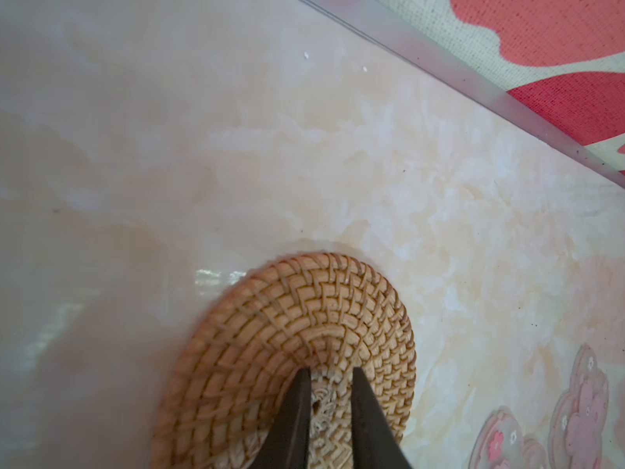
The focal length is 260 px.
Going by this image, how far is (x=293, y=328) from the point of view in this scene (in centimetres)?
9.6

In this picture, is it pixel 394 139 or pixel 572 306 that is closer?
pixel 394 139

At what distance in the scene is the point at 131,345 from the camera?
0.260 ft

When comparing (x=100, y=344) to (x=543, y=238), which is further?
(x=543, y=238)

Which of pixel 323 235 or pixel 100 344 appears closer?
pixel 100 344

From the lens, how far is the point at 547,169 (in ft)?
0.658

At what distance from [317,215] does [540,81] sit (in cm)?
22.6

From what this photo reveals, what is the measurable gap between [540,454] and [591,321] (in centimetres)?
14.4

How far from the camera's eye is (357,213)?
0.114m

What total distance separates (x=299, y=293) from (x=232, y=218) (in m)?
0.034

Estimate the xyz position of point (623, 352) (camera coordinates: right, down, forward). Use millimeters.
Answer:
(410, 145, 319)

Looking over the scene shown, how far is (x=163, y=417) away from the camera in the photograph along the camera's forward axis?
3.19 inches

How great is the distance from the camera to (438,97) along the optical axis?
0.137 m

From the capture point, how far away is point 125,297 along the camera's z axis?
7.8 cm

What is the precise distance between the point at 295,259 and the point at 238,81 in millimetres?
61

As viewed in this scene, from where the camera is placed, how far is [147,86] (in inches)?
3.11

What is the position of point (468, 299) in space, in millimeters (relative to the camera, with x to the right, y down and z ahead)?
(96, 37, 155)
